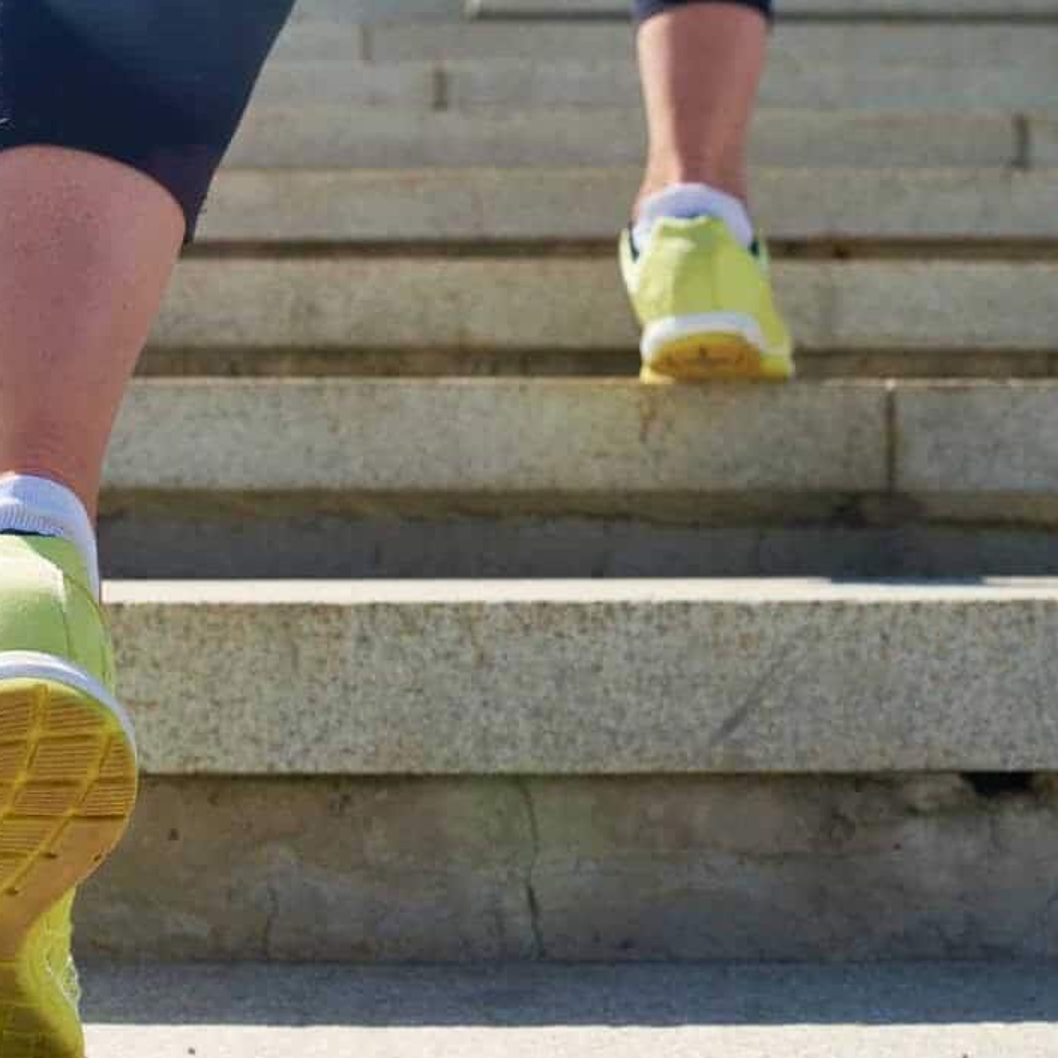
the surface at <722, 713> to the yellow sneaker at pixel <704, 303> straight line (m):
0.33
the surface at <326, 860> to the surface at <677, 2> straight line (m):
0.57
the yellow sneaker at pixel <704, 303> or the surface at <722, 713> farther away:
yellow sneaker at pixel <704, 303>
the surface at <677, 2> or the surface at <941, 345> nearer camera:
surface at <677, 2>
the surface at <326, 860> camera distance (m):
1.27
